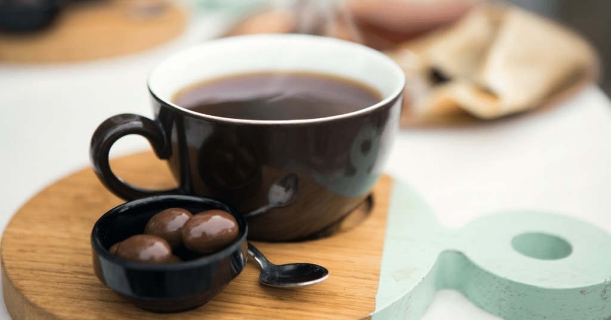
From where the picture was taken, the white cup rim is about 45 cm away.
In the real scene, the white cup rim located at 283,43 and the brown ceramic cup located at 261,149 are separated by 10 cm, point to point.
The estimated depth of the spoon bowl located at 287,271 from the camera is 37 cm.
